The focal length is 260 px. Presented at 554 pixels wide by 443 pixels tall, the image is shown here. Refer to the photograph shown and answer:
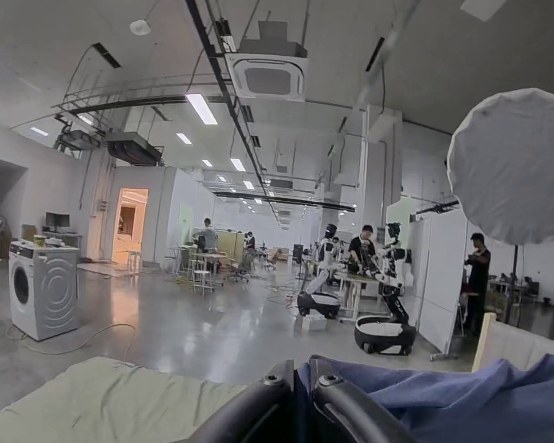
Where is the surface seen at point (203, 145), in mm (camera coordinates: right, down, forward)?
(-2293, -2376, 7579)

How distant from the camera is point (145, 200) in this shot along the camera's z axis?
6773 mm

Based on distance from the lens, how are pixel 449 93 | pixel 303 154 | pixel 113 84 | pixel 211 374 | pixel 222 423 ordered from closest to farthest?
pixel 222 423 < pixel 211 374 < pixel 449 93 < pixel 113 84 < pixel 303 154

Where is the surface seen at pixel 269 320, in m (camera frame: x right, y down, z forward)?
(-0.134, 1.473, 3.627)

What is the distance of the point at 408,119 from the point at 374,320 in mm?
5757

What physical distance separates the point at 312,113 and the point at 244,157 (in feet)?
7.93

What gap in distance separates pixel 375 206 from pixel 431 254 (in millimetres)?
2860

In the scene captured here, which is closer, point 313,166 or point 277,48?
point 277,48

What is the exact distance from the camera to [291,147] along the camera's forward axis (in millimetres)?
8070

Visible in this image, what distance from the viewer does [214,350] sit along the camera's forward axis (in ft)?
7.67

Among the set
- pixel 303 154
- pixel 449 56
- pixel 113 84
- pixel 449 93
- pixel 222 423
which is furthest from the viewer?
pixel 303 154

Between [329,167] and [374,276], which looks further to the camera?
[329,167]

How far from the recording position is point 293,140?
8033mm

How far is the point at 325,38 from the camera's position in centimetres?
424.5

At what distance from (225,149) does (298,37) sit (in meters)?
4.08

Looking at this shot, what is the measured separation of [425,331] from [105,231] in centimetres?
795.4

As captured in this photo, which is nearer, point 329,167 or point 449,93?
point 449,93

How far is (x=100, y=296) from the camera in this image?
136.51 inches

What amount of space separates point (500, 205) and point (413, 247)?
3.10 meters

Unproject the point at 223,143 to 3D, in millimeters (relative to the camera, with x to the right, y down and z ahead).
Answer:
(-1642, -2386, 7590)

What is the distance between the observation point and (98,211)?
617.0 cm

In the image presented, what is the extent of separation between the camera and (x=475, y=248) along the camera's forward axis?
11.245 ft

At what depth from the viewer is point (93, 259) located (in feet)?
19.39
